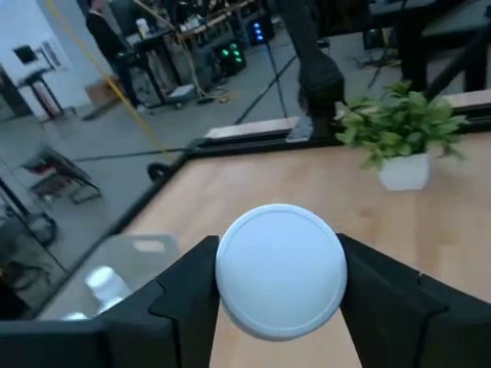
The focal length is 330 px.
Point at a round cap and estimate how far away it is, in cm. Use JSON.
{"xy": [281, 260], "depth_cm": 9.2}
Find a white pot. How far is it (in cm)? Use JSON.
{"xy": [406, 170], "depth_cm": 47.7}
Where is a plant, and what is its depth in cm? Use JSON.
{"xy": [399, 124], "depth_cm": 44.2}
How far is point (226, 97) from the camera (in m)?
4.399
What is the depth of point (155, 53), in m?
4.732
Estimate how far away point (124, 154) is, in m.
3.829
